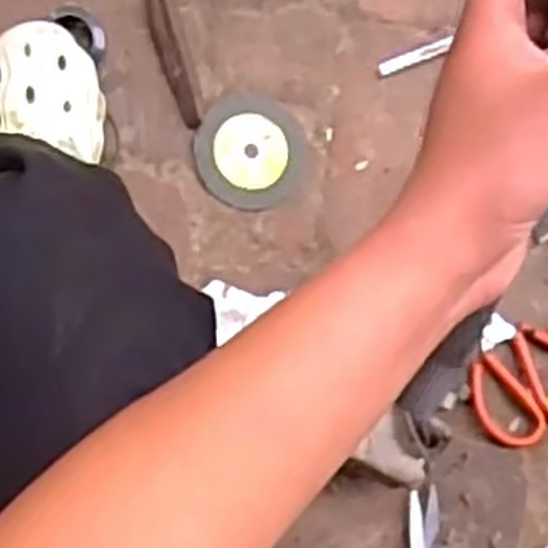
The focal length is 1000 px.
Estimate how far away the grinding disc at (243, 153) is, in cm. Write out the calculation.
Endpoints: (249, 95), (249, 211)
Actual span ≈ 10.4 cm
Span in pixels = 211 - 95 = 116 px
Distance from the camera = focal length · actual span / span in pixels = 1000 · 10.4 / 116 = 89.7 cm
